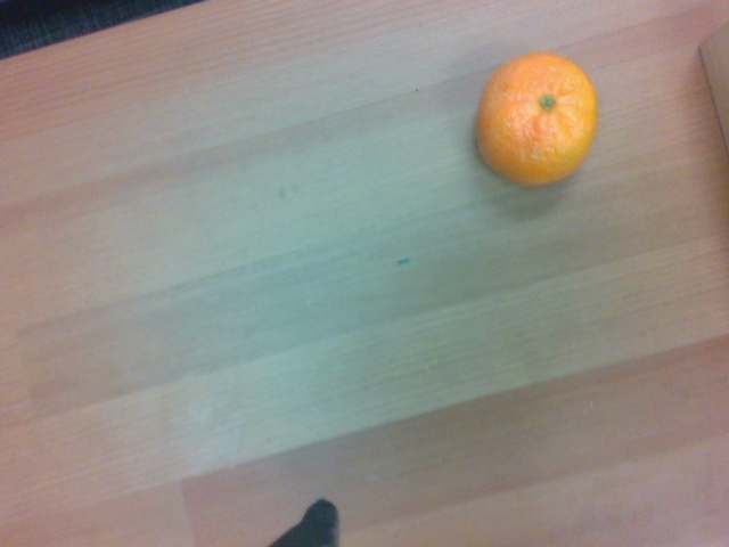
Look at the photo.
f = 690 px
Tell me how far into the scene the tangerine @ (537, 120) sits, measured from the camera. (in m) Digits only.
0.286

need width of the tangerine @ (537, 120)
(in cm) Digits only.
5.0

